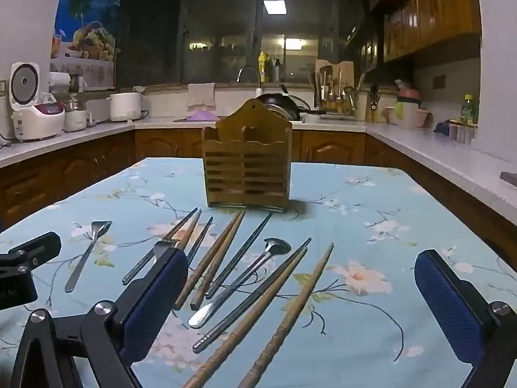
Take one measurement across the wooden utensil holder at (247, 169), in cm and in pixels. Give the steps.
Actual span: about 15.1 cm
Edges: (201, 152), (291, 154)
Apparent span = sqrt((291 - 201)^2 + (154 - 152)^2) = 90 px
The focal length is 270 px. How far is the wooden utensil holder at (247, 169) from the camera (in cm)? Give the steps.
Depth = focal length * actual span / apparent span = 270 * 15.1 / 90 = 45.3 cm
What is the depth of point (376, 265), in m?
0.300
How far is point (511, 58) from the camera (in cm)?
63.4
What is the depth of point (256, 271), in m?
0.287
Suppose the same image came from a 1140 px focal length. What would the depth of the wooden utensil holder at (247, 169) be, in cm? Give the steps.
Depth = focal length * actual span / apparent span = 1140 * 15.1 / 90 = 191.3 cm
